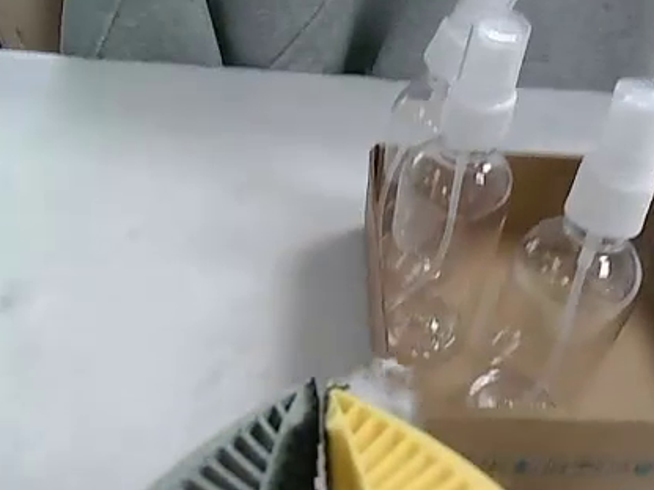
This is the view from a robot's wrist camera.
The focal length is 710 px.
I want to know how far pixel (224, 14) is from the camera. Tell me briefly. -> I'd estimate 47.3 cm.
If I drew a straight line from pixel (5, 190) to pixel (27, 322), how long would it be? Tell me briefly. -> Close to 10.1 cm.
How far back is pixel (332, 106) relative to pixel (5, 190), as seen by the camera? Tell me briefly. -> Pixel (332, 106) is 8.0 cm farther back.
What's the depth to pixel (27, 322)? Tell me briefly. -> I'd estimate 31.8 cm.
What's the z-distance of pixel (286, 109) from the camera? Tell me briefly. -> Its depth is about 46.1 cm.
